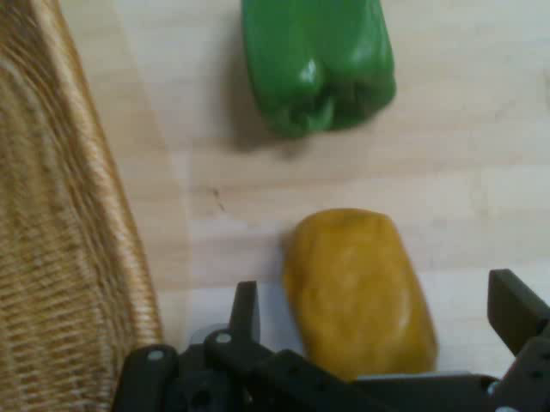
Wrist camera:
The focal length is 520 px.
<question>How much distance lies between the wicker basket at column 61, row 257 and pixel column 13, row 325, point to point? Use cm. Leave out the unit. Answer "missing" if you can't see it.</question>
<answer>4.2</answer>
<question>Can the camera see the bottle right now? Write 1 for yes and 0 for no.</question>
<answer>0</answer>
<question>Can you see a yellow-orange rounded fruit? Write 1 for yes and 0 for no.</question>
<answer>1</answer>
